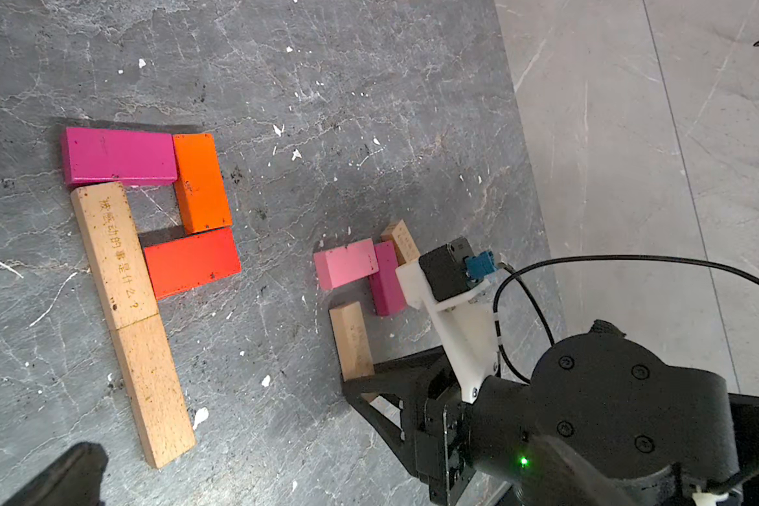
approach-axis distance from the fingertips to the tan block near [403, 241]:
30.3 cm
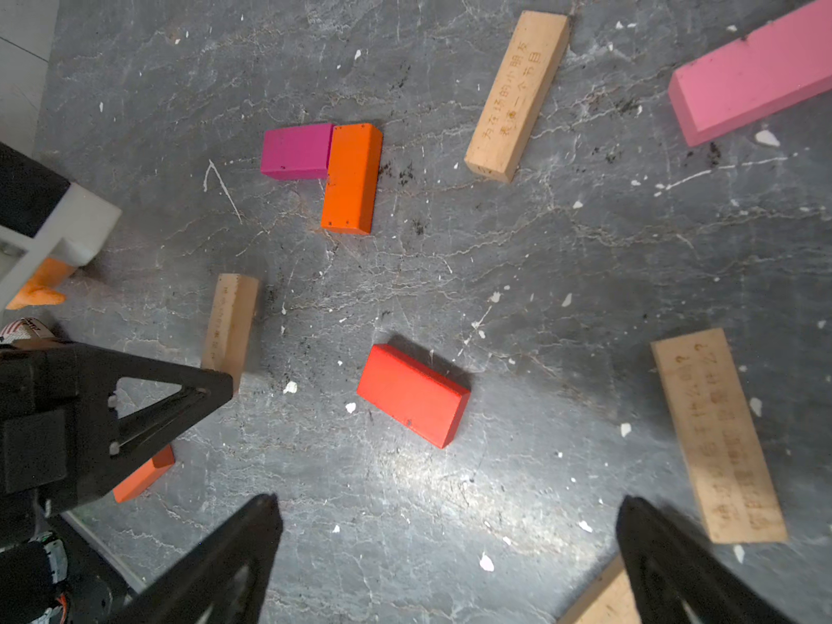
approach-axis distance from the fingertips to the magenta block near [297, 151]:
18.7 cm
